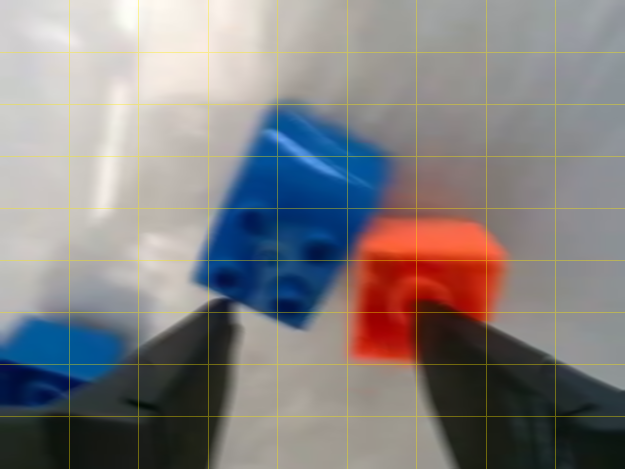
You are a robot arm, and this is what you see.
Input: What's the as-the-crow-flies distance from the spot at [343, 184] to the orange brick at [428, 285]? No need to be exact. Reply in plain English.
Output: Close to 3 cm.
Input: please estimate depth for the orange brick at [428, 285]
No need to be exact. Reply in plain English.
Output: Roughly 10 cm from the viewpoint.
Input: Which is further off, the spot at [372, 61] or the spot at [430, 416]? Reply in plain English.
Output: Looks like the spot at [430, 416].
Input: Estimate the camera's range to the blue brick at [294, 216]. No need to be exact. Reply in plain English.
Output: Somewhere near 10 cm.
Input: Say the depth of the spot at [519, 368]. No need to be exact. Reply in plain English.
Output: Around 7 cm.
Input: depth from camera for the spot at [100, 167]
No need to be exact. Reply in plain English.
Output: Close to 12 cm.
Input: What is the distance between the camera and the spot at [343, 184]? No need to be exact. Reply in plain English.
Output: Depth: 10 cm.
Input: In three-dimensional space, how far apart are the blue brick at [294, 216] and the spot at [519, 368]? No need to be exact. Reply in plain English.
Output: Approximately 5 cm.
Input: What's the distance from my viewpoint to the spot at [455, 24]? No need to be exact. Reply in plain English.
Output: It's 11 cm away.
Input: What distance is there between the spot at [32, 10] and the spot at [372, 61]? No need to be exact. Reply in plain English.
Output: ~8 cm
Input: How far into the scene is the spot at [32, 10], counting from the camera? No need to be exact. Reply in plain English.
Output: Looks like 10 cm.
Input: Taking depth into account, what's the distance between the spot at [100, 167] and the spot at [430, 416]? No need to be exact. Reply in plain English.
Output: roughly 13 cm
